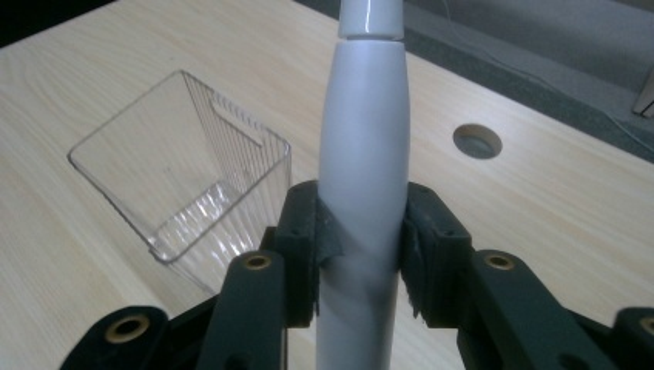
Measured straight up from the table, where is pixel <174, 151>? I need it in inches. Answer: 2.4
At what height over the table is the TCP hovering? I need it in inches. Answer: 6.4
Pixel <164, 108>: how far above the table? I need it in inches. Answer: 3.9
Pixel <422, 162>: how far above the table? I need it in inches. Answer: 0.0
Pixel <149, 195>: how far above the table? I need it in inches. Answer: 1.6
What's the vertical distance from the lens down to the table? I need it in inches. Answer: 10.2
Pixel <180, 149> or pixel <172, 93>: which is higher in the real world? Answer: pixel <172, 93>
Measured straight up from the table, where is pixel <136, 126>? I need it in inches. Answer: 3.8
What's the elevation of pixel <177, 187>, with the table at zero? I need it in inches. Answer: 1.1
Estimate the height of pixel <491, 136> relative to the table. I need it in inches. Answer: 0.0
